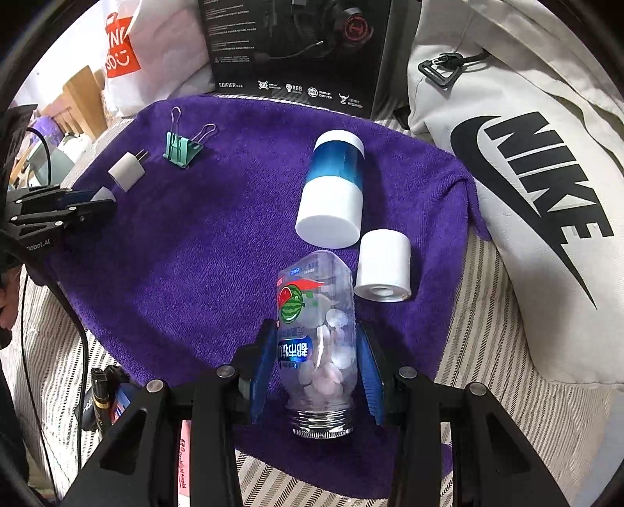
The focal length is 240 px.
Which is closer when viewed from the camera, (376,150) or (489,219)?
(489,219)

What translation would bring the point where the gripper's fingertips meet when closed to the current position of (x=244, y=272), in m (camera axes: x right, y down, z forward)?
(-0.044, -0.032, 0.010)

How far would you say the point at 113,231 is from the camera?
15.2 cm

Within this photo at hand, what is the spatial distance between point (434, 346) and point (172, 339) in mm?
143

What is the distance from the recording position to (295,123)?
0.17 metres

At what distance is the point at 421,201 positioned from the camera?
0.476 ft

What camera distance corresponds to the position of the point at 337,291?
0.329ft

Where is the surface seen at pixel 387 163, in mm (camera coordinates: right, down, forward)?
(51, -74, 158)

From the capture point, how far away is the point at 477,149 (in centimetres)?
11.7

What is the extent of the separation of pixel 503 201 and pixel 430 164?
0.06m

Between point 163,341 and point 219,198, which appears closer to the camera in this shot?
point 163,341

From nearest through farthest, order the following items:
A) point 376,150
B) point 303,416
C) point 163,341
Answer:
1. point 303,416
2. point 163,341
3. point 376,150

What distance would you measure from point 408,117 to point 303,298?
206 mm

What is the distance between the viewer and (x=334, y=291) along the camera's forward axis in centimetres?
9.9

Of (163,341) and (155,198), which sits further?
(155,198)

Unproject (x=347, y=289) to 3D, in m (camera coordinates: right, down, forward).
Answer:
(0.013, 0.011, 0.105)

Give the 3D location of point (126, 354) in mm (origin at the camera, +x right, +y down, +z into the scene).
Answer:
(-118, 55, 106)

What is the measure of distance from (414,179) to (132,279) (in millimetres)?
215

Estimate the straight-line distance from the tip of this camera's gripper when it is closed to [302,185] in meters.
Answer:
0.10

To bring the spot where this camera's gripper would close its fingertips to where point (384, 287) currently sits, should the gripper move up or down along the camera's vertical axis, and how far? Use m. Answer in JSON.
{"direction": "up", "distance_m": 0.026}

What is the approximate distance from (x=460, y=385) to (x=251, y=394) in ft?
0.41

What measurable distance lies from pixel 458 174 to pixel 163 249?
0.21 m

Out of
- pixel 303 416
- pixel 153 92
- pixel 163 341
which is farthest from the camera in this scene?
pixel 153 92

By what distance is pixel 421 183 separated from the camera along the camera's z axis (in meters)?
0.15

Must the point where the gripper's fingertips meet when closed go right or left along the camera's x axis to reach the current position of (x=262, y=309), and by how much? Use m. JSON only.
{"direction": "left", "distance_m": 0.032}

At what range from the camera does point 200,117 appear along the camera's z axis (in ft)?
0.61

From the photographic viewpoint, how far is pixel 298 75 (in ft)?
0.62
